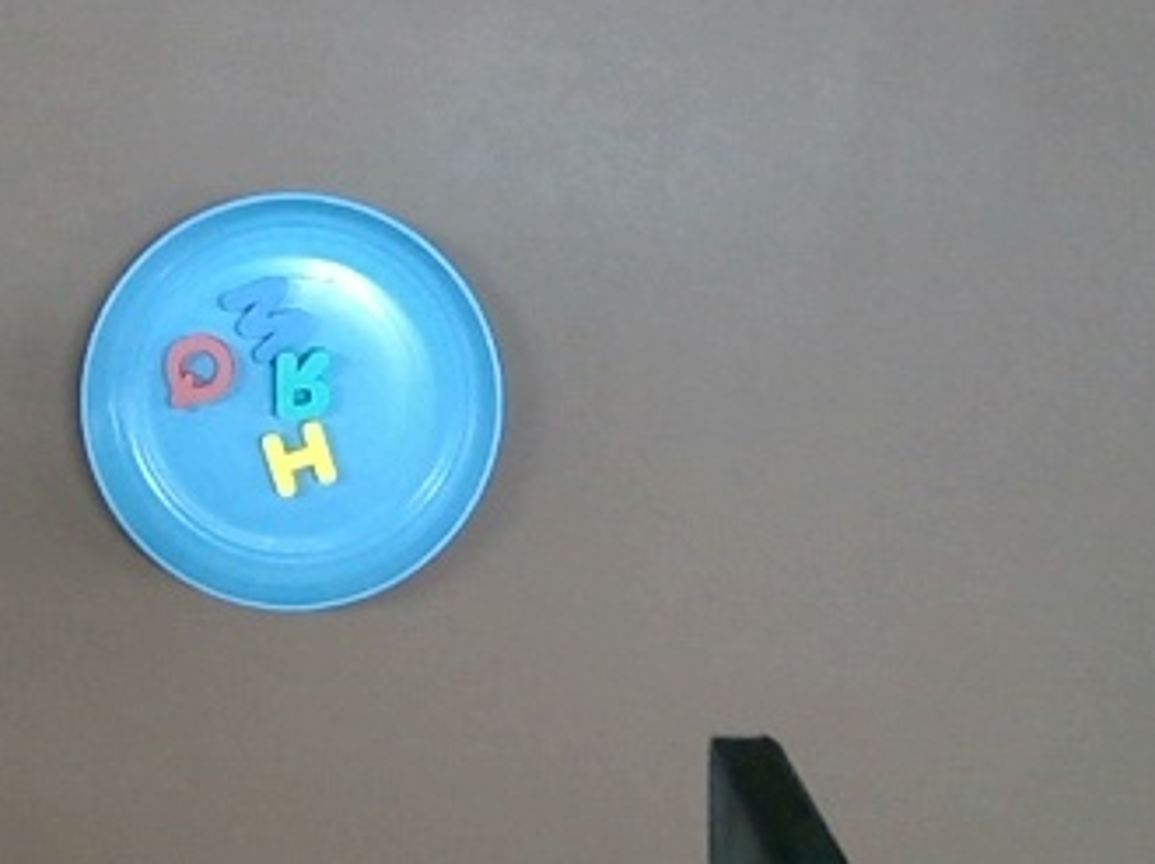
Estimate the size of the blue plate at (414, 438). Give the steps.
Actual size ≈ 19.9 cm
Edge pixels: (78, 402), (502, 402)
Apparent size = 502 − 78 = 424 px
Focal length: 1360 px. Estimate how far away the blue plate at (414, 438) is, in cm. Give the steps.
Depth = focal length × actual size / apparent size = 1360 × 19.9 / 424 = 63.8 cm
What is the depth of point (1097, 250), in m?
0.675
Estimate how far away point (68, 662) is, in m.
0.661
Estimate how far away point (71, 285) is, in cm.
65.4
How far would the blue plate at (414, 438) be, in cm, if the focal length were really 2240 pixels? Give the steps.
Depth = focal length × actual size / apparent size = 2240 × 19.9 / 424 = 105.1 cm
